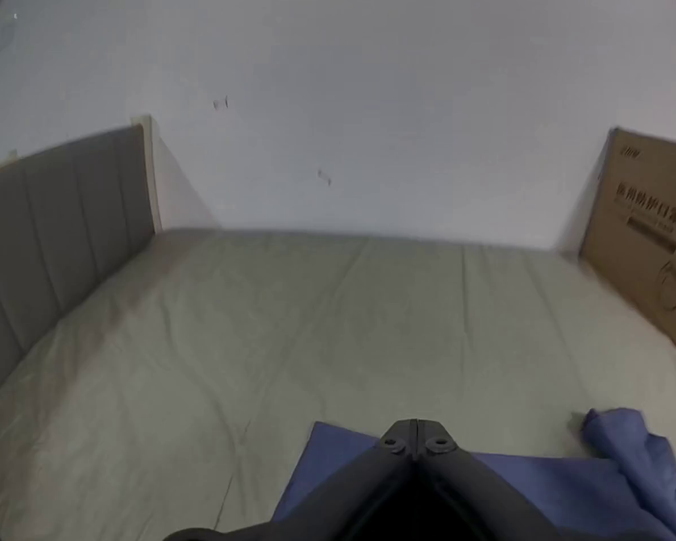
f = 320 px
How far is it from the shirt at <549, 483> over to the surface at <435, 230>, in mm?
815 millimetres
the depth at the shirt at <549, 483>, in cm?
27.2 centimetres
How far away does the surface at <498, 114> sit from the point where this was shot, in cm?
79.9 centimetres
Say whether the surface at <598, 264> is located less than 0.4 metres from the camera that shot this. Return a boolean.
false
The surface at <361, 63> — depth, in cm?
78.7 centimetres
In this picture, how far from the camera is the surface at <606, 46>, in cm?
61.4 centimetres
